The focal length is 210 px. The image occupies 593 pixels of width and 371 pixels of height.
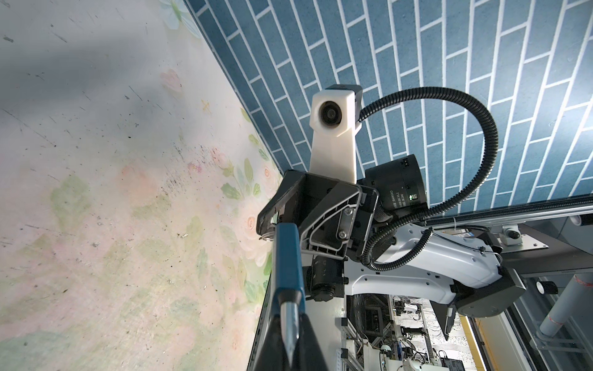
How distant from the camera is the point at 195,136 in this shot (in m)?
0.34

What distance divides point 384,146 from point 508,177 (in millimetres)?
338

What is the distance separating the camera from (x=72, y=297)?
0.19 m

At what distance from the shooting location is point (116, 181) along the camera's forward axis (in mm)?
234

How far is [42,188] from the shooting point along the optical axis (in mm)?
182

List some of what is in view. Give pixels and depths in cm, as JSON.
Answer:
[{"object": "silver shackle", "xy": [289, 317], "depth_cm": 8.0}]

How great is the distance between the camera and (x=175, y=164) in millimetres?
302

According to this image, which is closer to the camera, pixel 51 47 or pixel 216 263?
pixel 51 47

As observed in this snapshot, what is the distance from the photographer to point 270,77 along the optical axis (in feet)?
1.66

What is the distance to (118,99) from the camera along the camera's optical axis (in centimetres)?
25.1

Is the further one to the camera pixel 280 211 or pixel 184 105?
pixel 184 105

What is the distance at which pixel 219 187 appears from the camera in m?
0.37

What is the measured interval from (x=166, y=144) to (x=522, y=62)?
65.3 cm

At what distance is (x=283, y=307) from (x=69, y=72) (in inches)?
12.05

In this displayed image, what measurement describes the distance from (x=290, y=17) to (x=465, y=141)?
1.618 feet

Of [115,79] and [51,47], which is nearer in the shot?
[51,47]

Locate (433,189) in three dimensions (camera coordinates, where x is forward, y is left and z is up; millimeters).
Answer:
(627, -439, 38)

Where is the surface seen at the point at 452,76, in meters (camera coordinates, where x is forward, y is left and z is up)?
(0.435, -0.343, 0.246)
